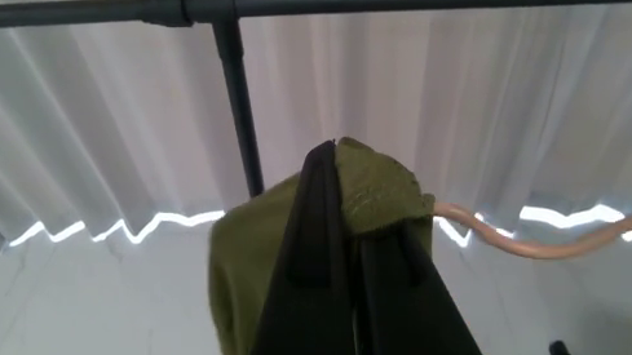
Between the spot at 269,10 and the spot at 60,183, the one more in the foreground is the spot at 269,10.
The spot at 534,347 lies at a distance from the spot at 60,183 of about 1.6 m.
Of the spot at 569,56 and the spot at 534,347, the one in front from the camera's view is the spot at 569,56.
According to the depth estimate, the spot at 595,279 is 1.3 m from the camera.
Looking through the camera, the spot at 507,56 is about 1.1 m away.
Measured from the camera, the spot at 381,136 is 1.3 m away.
